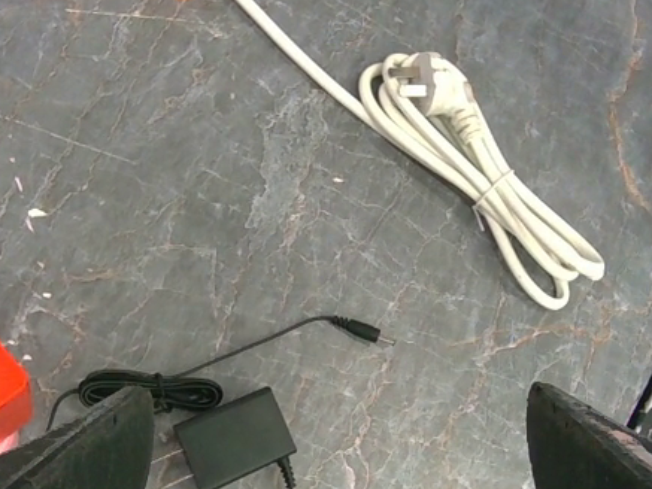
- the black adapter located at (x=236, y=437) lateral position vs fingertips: 5 cm to the left
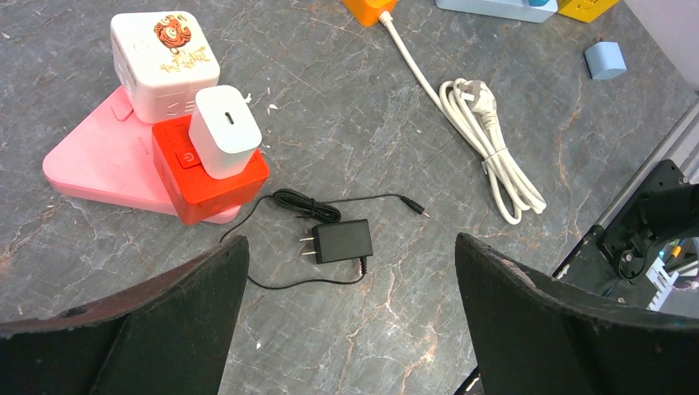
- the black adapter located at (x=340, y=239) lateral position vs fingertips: 1 cm to the left
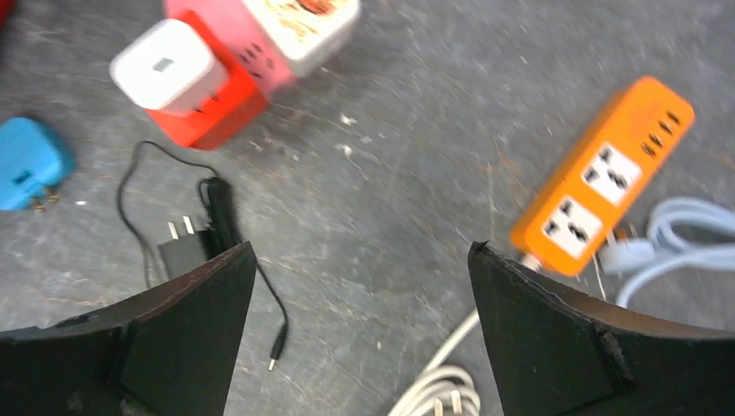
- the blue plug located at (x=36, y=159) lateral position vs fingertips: 25 cm to the left
